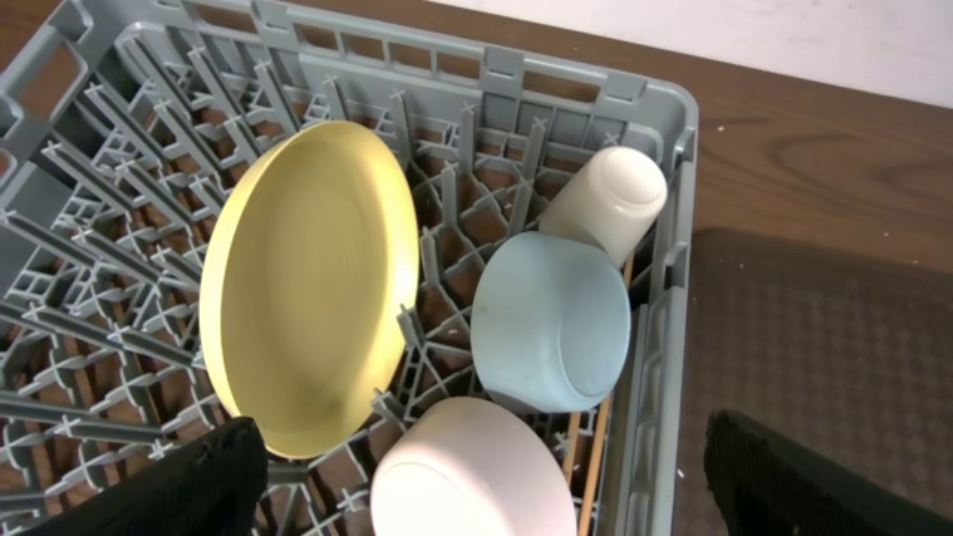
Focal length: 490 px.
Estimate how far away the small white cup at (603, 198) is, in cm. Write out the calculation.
Physical size ≈ 6.2 cm
Opposite edges: (571, 178), (649, 228)
Size in the image = √((649 - 571)² + (228 - 178)²) = 93 px
Distance = focal length · physical size / size in the image = 490 · 6.2 / 93 = 32.7 cm
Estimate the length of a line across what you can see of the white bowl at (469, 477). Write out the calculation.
Physical size ≈ 9.6 cm
Opposite edges: (378, 466), (557, 466)
Size in the image = 557 - 378 = 179 px
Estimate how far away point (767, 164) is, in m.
0.460
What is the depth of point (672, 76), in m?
0.500
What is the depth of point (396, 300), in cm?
35.4
